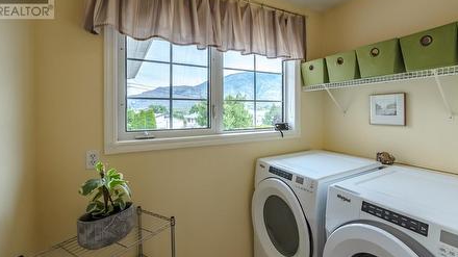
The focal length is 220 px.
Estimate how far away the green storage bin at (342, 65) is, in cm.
169.7
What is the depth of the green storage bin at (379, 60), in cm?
145.1
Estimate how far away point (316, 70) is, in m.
1.951
